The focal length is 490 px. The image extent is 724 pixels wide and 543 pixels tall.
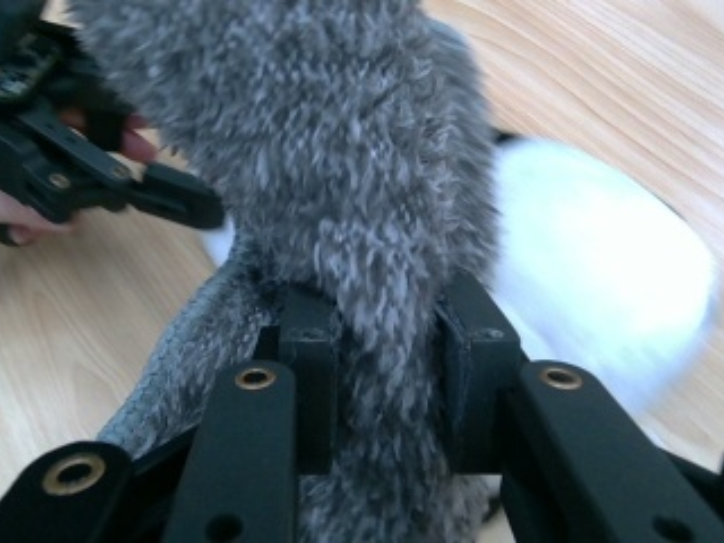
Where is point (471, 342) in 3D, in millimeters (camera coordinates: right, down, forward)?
(17, 11, 76)

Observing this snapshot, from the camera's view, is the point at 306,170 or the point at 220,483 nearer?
the point at 220,483

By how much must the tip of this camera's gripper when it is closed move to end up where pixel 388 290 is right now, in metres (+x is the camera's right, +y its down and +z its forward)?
(0.001, -0.003, -0.027)

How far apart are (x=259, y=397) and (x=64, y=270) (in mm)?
285

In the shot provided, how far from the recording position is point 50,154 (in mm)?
186

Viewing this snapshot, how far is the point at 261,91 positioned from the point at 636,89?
0.995ft

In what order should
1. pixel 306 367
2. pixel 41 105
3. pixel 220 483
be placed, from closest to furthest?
pixel 220 483 < pixel 306 367 < pixel 41 105

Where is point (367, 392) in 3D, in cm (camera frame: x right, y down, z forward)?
(0.1, 2.1, 8.4)

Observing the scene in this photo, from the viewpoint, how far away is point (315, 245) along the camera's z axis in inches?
3.56

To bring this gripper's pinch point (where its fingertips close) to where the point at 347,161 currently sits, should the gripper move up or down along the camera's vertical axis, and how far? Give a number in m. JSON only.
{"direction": "up", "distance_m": 0.026}

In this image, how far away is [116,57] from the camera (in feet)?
0.29

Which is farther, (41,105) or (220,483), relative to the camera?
(41,105)

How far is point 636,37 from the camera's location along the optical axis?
32.8 cm

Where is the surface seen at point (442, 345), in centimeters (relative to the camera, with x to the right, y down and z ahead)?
(1.4, 1.3, 8.6)

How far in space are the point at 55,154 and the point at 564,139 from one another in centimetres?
27.0

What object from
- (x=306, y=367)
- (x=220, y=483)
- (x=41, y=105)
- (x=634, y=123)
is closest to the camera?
(x=220, y=483)

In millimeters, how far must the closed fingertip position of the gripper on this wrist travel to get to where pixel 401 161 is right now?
35

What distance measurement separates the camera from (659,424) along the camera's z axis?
23.5 centimetres

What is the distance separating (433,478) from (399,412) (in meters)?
0.01

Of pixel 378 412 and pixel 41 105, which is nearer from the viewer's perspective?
pixel 378 412

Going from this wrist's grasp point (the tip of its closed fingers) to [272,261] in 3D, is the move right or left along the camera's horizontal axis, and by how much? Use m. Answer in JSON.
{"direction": "left", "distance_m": 0.023}

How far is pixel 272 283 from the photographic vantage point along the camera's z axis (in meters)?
0.11

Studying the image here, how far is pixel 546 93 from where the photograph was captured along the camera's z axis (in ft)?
1.04

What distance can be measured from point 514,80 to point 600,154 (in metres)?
0.07

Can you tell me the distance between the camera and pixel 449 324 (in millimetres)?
83

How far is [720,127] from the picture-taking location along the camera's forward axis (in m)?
0.30

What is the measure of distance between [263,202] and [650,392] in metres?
0.22
